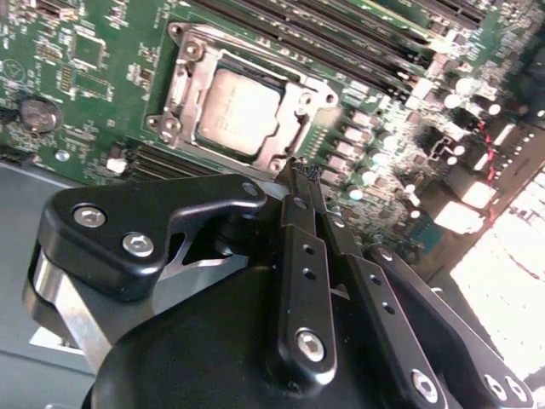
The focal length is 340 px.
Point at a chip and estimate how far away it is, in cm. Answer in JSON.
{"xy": [241, 111], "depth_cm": 19.8}
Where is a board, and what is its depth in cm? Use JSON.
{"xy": [85, 68], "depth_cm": 19.6}
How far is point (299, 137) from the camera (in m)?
0.208
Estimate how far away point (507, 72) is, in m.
0.192
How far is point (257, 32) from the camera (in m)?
0.183
